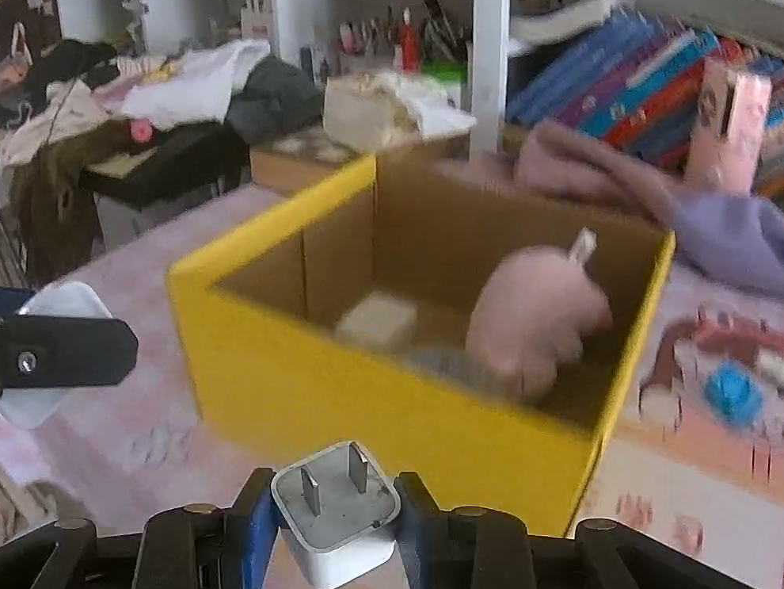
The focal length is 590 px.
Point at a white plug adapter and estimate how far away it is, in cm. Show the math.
Pixel: (340, 531)
Edges: (289, 538), (394, 487)
Apparent size = √((394 - 289)² + (538 - 487)²) = 117 px
Actual size ≈ 2.5 cm
Distance from the camera = focal length × actual size / apparent size = 590 × 2.5 / 117 = 12.6 cm
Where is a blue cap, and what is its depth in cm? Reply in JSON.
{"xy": [732, 392], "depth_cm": 35.8}
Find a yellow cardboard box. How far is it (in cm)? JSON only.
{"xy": [352, 396], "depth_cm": 27.1}
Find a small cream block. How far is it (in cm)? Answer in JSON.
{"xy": [378, 317], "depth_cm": 42.0}
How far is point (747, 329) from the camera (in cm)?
44.3
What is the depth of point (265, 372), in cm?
30.3
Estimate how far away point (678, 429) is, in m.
0.358
